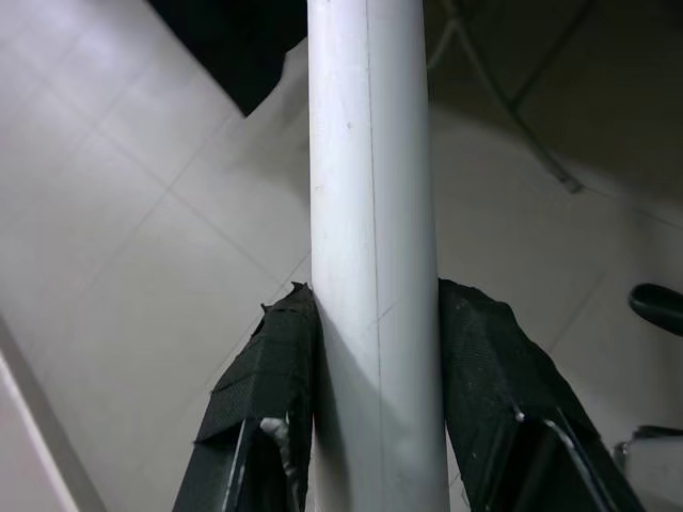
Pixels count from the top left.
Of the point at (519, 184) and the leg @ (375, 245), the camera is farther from the point at (519, 184).
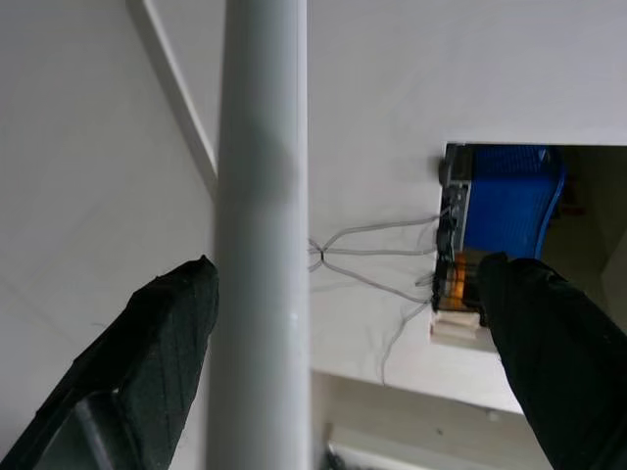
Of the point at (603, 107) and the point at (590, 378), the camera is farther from the point at (603, 107).
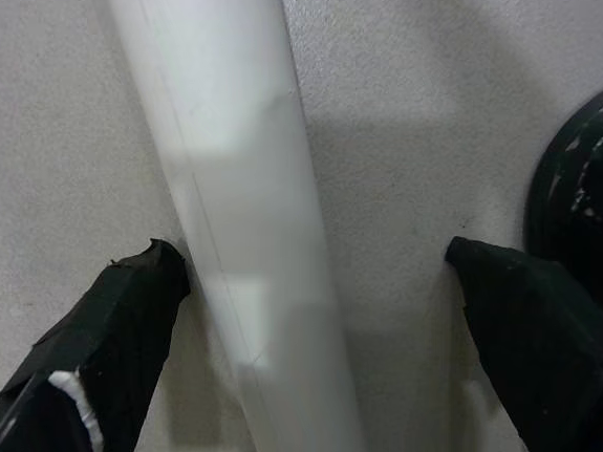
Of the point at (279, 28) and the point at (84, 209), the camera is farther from the point at (84, 209).
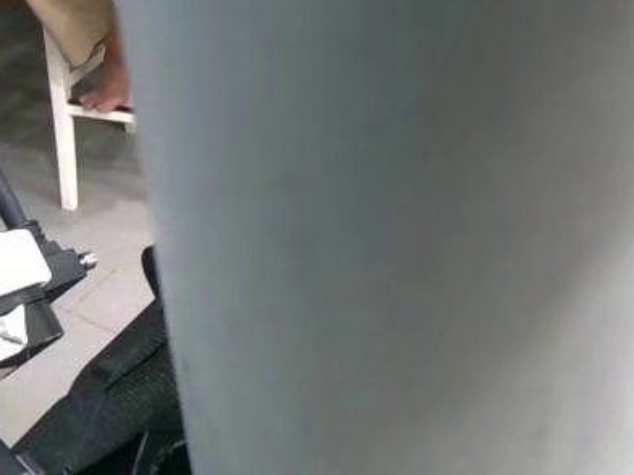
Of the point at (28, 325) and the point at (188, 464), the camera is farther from the point at (28, 325).
